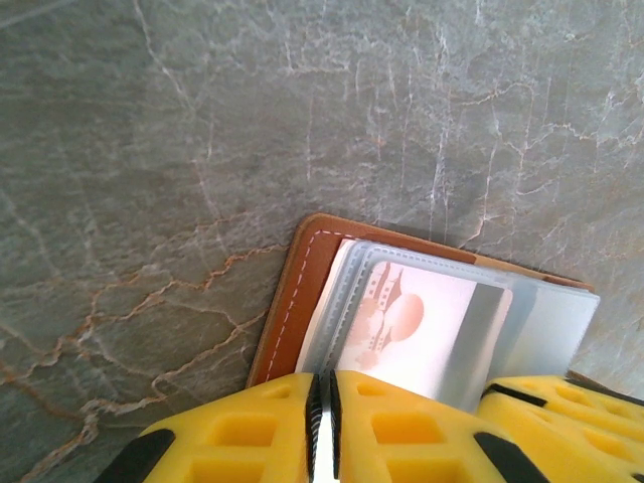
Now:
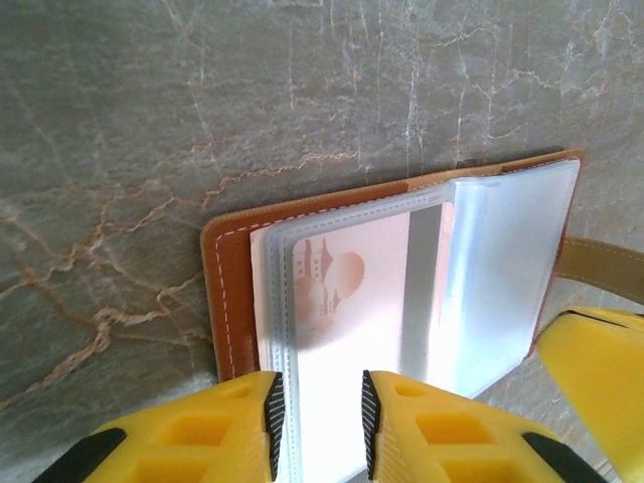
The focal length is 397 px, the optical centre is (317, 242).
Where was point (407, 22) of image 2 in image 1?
[438, 82]
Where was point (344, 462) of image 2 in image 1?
out of view
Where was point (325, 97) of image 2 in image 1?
[345, 165]
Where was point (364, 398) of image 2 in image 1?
moved
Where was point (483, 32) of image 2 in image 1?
[519, 87]
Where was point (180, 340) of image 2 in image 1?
hidden
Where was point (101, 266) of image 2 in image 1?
[90, 357]
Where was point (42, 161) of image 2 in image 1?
[26, 254]
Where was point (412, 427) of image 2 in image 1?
on the gripper
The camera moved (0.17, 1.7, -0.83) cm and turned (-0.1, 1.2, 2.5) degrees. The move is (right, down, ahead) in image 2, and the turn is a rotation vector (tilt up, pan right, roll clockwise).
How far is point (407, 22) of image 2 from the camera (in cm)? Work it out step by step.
In image 1: (438, 82)
Lens distortion: small
With the camera's turn undone = (438, 82) rotated by (0.1, -1.2, -2.5) degrees = (422, 77)
Shift in y = 77 − 22 = 55 px
Pixels from centre = 77 − 242 = -165 px
Depth = (focal length × move down − pixels from centre × move ahead) ÷ shift = (397 × 1.7 − (-165) × (-0.83)) ÷ 55 = (674.9 − 136.95) ÷ 55 = 537.95 ÷ 55 = 9.8 cm
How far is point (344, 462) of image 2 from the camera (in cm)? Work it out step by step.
In image 1: out of view, so can't triangulate
Depth ≈ 12.7 cm
